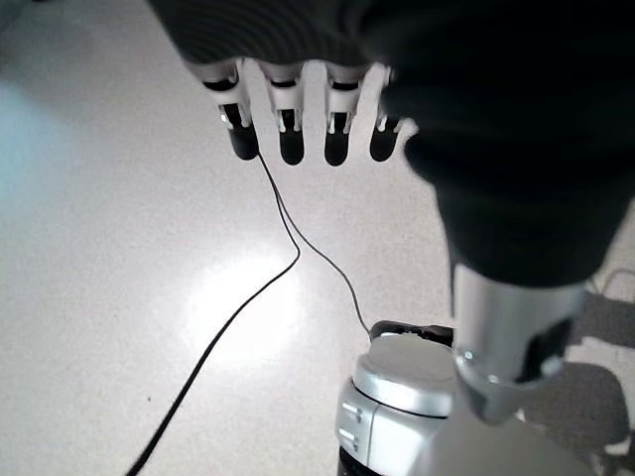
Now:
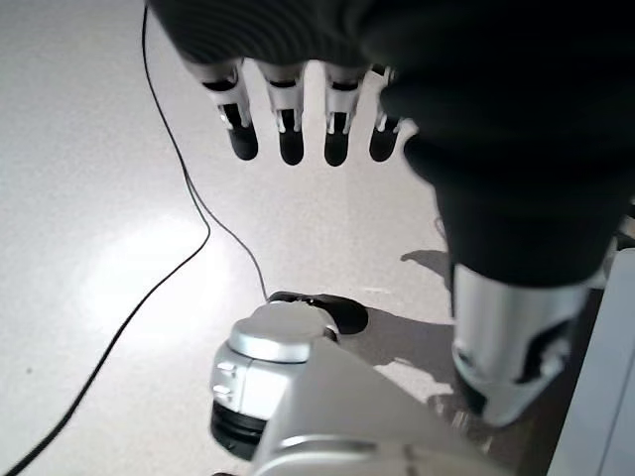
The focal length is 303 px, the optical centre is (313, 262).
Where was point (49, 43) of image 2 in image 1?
[162, 104]
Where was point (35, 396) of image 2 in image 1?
[154, 425]
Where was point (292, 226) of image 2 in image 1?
[390, 249]
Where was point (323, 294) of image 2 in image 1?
[434, 325]
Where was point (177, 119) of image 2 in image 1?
[270, 156]
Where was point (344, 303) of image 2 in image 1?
hidden
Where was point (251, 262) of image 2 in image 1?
[346, 287]
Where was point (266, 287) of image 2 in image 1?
[363, 313]
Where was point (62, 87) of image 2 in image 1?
[174, 141]
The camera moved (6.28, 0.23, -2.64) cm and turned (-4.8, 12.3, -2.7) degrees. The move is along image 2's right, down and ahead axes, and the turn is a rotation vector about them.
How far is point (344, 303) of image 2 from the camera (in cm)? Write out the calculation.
Same point in image 1: hidden, so can't triangulate
Depth: about 55.1 cm
